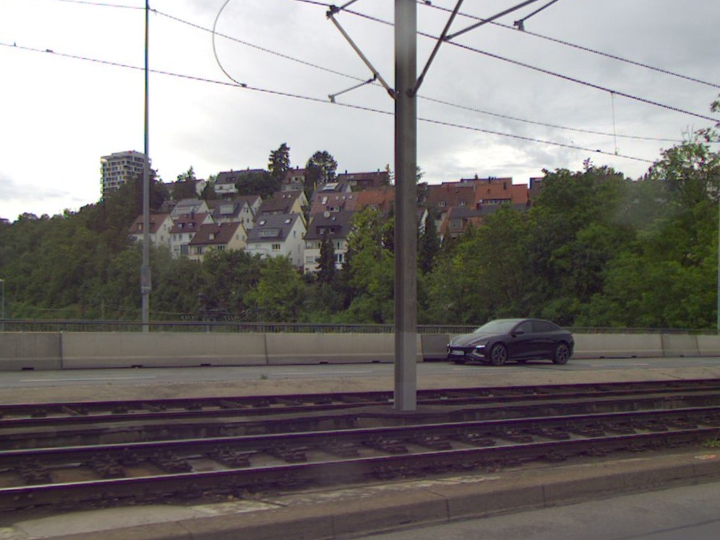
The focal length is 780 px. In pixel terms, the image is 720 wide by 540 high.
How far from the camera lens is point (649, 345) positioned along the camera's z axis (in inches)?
1343

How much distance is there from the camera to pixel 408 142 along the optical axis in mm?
11262

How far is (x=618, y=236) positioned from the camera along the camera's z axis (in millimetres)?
61824

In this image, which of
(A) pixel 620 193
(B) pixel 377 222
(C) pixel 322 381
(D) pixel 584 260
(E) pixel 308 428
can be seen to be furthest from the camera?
(B) pixel 377 222

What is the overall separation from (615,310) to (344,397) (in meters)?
42.8

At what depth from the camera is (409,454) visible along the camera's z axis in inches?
308

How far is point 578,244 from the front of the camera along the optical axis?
188ft

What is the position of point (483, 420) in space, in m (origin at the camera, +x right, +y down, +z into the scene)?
(1.59, 1.89, 10.39)

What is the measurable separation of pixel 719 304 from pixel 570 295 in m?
10.3

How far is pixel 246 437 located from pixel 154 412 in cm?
216

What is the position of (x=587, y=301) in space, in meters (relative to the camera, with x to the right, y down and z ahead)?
(14.47, 1.99, 52.32)

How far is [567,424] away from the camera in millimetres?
10948

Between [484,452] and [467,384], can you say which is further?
[467,384]

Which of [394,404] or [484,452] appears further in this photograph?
[394,404]

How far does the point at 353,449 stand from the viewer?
330 inches

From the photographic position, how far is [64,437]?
831 centimetres

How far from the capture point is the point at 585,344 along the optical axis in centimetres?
3167

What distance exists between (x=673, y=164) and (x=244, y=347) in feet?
156

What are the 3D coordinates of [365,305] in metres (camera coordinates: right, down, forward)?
(0.34, 3.38, 77.51)

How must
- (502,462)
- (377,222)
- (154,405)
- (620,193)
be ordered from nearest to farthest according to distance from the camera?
1. (502,462)
2. (154,405)
3. (620,193)
4. (377,222)

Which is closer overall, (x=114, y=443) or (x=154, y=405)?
(x=114, y=443)

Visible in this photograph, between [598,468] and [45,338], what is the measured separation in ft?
51.5

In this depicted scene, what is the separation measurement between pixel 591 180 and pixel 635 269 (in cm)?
1355
